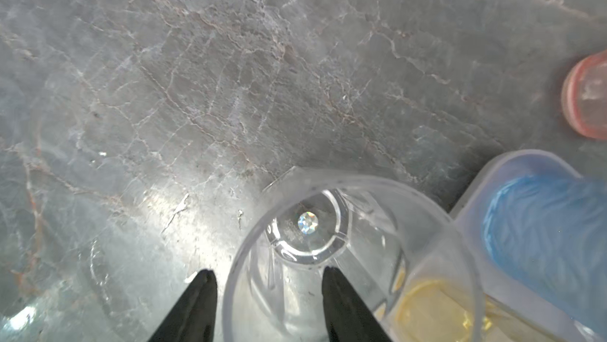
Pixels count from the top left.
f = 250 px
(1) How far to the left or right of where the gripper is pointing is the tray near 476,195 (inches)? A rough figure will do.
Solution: right by 5 in
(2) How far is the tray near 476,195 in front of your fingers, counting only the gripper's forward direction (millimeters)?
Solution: 61 mm
